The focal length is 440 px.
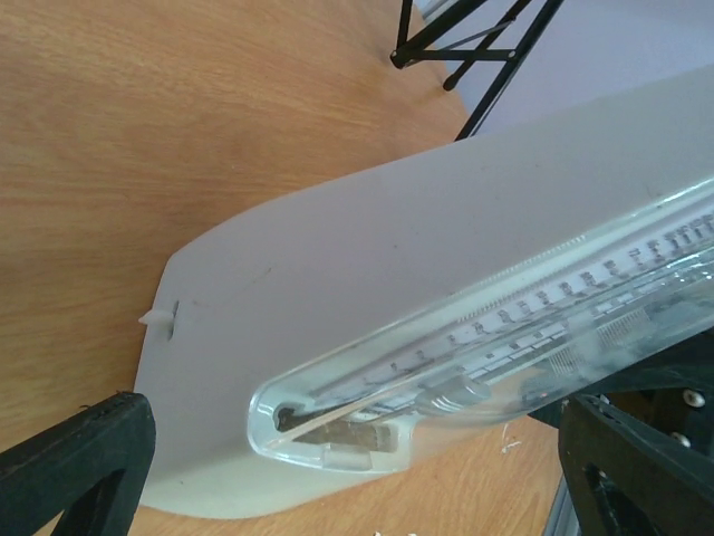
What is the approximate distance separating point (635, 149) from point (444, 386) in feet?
0.244

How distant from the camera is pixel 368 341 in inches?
4.29

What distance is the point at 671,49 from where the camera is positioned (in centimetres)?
61.0

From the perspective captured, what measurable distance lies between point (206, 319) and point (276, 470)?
5.4 cm

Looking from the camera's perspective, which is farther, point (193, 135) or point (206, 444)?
point (193, 135)

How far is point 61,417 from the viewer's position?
0.142 m

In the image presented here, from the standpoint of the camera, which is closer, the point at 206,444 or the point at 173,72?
the point at 206,444

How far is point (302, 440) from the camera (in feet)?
0.422

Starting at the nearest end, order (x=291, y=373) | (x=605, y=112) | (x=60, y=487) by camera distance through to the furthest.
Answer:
(x=60, y=487) → (x=605, y=112) → (x=291, y=373)

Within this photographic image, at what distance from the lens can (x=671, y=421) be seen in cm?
18.4

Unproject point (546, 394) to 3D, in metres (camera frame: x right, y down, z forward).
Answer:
(0.058, 0.039, 0.130)

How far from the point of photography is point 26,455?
6.8 cm

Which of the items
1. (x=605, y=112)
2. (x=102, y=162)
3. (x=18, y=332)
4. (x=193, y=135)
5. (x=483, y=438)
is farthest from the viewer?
(x=483, y=438)

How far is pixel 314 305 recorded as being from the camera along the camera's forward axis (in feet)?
0.402

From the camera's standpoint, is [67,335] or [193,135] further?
[193,135]

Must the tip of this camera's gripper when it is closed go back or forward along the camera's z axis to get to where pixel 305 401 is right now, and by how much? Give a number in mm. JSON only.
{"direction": "forward", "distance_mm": 29}

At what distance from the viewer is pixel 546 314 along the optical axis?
0.338 feet

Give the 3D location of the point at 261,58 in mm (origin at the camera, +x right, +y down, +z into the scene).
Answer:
(-67, -151, 318)

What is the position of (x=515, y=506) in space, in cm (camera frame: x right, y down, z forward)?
(13.0, 19.3, 34.5)

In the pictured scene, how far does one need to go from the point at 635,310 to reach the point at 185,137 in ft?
0.715

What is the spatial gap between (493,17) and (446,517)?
2.498 ft

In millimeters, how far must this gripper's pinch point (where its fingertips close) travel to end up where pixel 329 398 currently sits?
29

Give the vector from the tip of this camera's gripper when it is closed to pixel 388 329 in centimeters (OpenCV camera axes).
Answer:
(0.8, -1.8, 1.1)

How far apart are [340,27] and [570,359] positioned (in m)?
0.444

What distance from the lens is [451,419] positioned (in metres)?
0.138

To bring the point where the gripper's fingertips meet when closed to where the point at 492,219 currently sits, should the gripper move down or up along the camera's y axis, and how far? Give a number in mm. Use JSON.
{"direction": "up", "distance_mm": 44}

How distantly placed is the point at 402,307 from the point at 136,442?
2.53 inches
